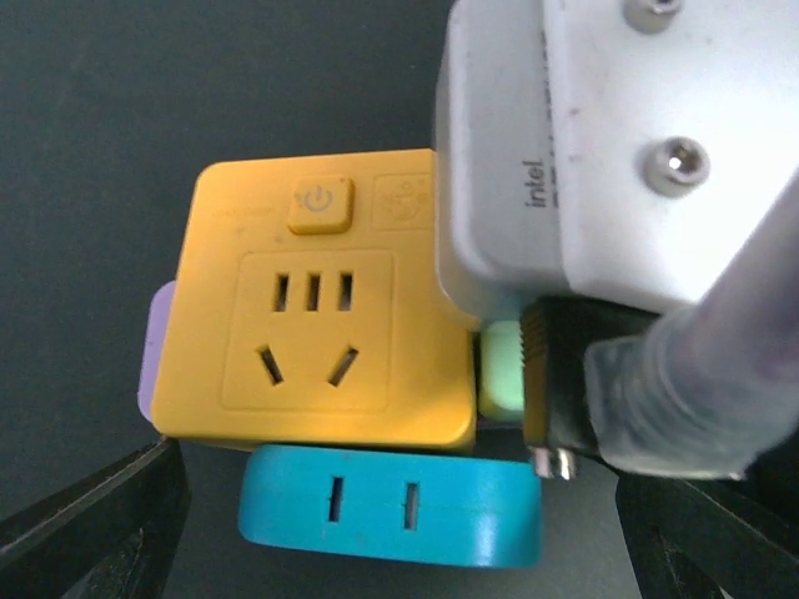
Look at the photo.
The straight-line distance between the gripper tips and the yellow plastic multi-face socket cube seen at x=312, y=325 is 35 millimetres.
